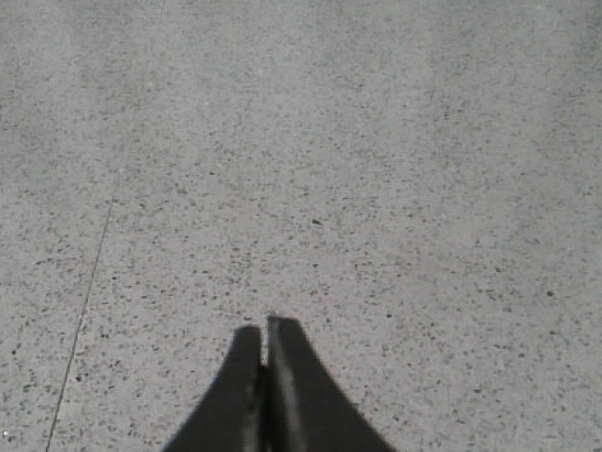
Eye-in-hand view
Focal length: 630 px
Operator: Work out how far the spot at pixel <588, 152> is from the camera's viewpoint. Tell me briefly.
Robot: About 41.9 cm from the camera.
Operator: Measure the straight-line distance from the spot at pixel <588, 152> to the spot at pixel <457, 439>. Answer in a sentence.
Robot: It's about 23.1 cm.
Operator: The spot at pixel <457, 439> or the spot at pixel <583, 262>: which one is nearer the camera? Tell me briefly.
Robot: The spot at pixel <457, 439>, I think.
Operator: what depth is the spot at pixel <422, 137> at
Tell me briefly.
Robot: Estimated at 42.8 cm.
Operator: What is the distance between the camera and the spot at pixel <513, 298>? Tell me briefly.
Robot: Somewhere near 33.1 cm.
